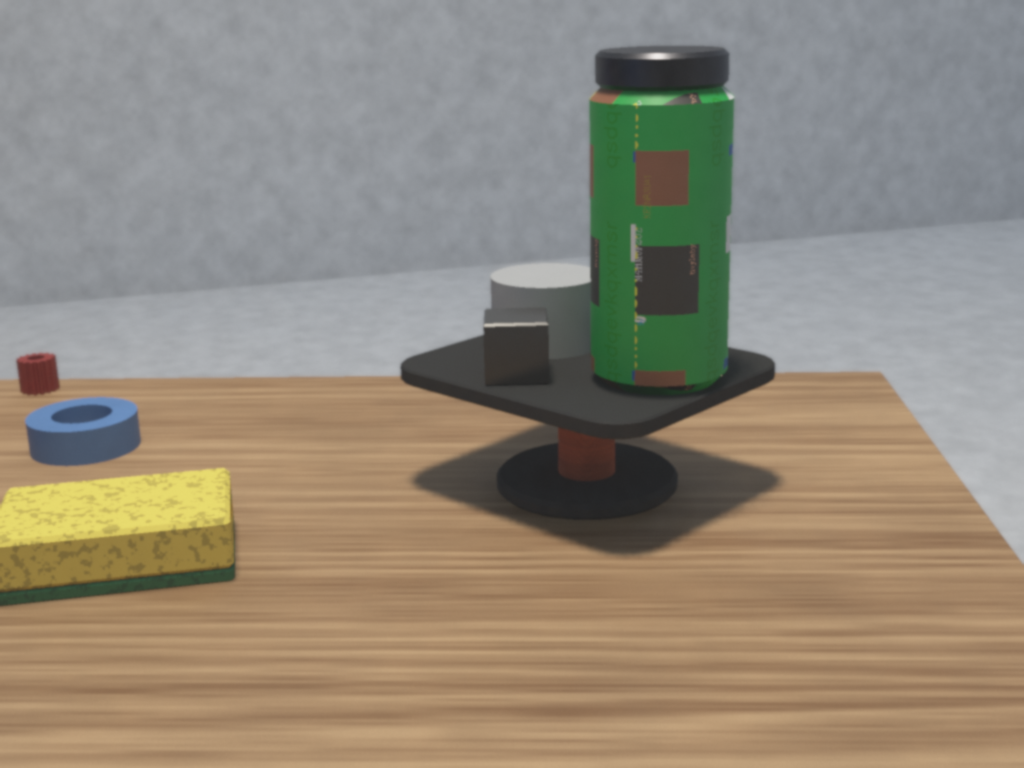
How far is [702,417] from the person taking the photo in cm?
74.5

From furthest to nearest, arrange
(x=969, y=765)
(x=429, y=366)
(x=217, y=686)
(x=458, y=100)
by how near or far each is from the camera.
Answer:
(x=458, y=100)
(x=429, y=366)
(x=217, y=686)
(x=969, y=765)

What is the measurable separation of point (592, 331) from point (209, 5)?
3.314 m

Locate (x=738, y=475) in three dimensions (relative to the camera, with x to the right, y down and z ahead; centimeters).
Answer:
(11.3, 4.6, 66.1)

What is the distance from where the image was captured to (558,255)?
13.529 feet

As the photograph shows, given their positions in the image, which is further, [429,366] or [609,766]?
[429,366]

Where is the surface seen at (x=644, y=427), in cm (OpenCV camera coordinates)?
(5.5, 1.8, 55.3)

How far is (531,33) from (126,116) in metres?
1.182

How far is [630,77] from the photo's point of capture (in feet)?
1.775

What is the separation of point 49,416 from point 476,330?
104.05 inches

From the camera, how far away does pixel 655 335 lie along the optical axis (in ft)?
1.861

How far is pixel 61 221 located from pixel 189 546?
3362 millimetres

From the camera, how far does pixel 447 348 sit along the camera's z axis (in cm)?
66.0

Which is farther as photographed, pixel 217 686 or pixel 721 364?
pixel 721 364

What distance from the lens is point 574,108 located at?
4003mm

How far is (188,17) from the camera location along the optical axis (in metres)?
3.622

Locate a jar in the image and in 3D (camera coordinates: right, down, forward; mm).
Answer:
(660, 217), at (62, -69, 552)

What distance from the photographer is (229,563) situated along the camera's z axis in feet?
1.826
